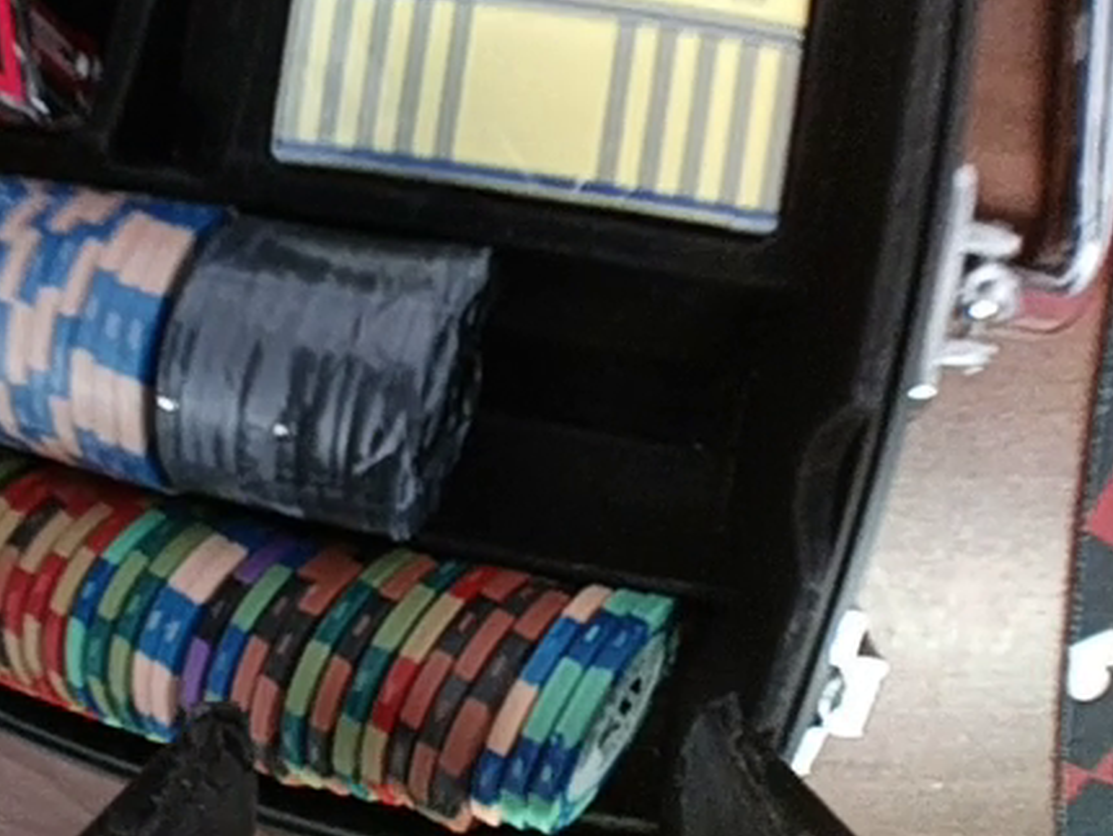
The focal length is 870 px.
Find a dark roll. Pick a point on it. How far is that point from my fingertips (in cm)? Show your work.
Where the fingertips would meet: at (468, 757), depth ~ 9.3 cm
Dark roll: at (317, 384), depth ~ 9.6 cm
Ahead = object depth - fingertip depth = 9.6 - 9.3 = 0.3 cm
Right of the fingertips ~ -1.7 cm
Down from the fingertips ~ -4.4 cm
Straight-line distance = sqrt(ahead**2 + right**2 + down**2) = sqrt(0.3**2 + (-1.7)**2 + (-4.4)**2) = 4.7 cm
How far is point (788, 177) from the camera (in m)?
0.103
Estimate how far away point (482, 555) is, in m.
0.117
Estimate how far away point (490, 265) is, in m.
0.108
